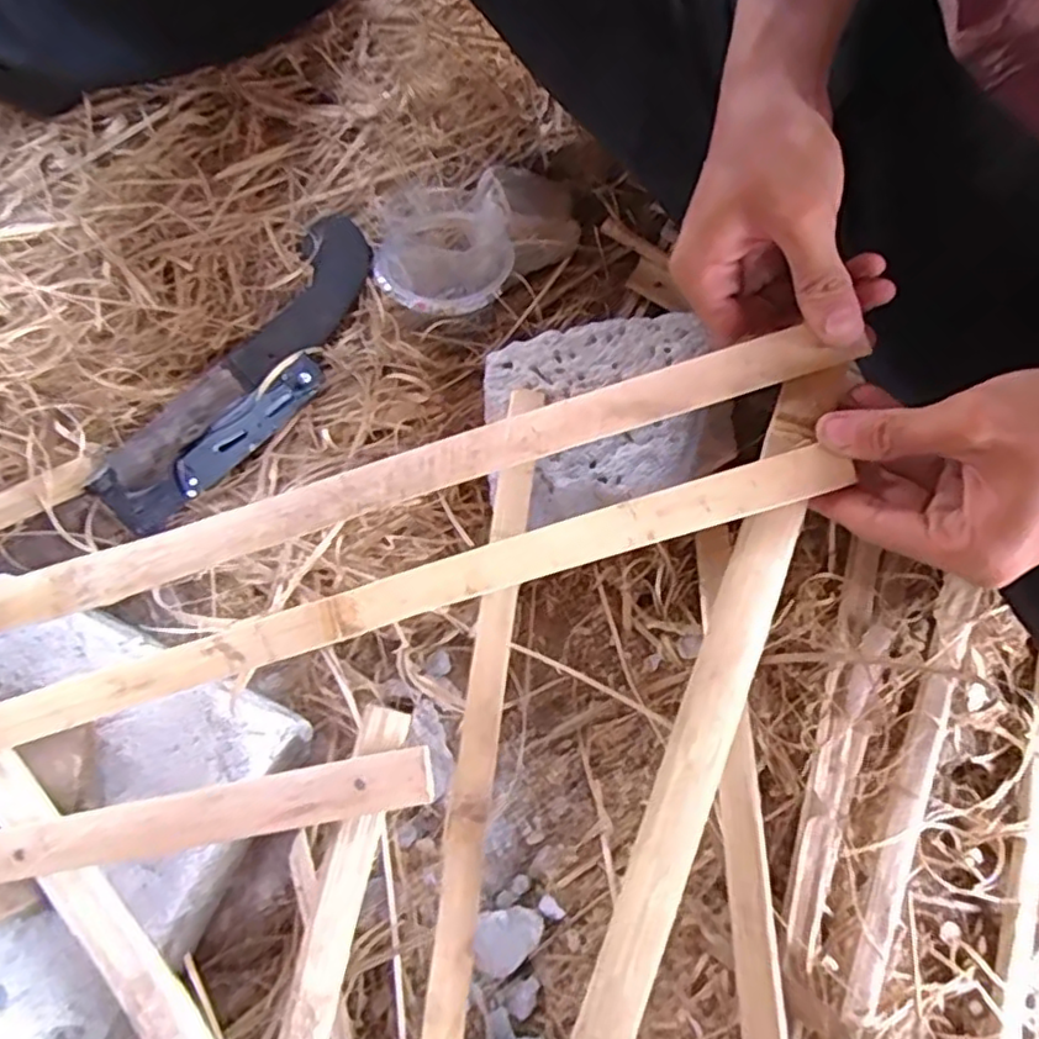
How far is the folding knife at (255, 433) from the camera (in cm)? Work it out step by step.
Opposite edges: (177, 489), (320, 365)
Real span across the view ≈ 12.8 cm
Apparent span = √((320 - 177)² + (489 - 365)²) = 189 px
Focal length ≈ 750 px
Depth = focal length · real span / apparent span = 750 · 12.8 / 189 = 50.8 cm
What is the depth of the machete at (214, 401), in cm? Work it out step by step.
Opposite edges: (370, 248), (122, 524)
Real span across the view ≈ 25.7 cm
Apparent span = √((370 - 122)² + (524 - 248)²) = 371 px
Depth = focal length · real span / apparent span = 750 · 25.7 / 371 = 52.0 cm
